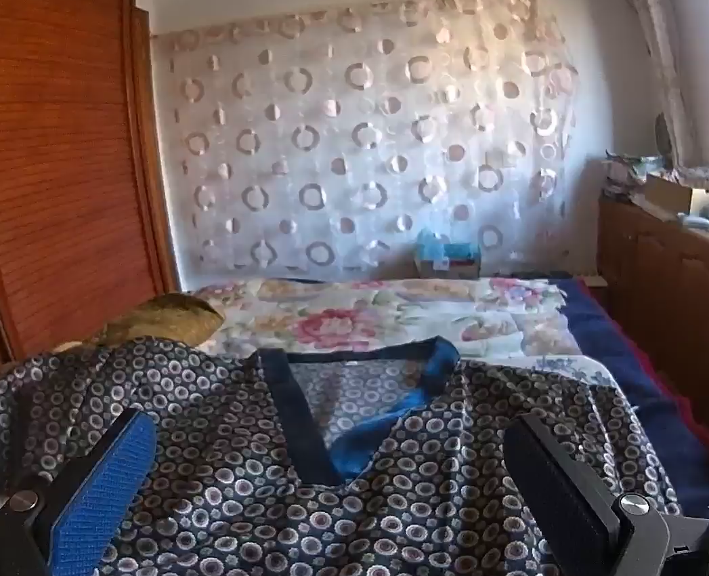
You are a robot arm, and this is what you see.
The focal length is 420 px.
depth of the surface at [683, 357] - 3.9 ft.
distance from camera to the surface at [629, 108] - 5.7 ft.
Euclidean the surface at [533, 240]–the surface at [683, 357] - 3.4 ft.
the surface at [480, 497] z-depth - 0.9 ft.
measured depth of the surface at [533, 240] - 6.6 ft.
